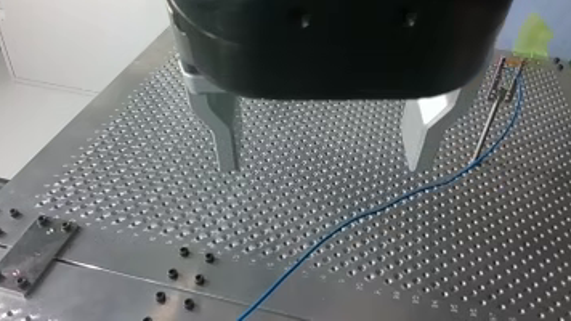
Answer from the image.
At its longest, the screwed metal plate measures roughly 9cm.
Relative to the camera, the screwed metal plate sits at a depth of 52cm.
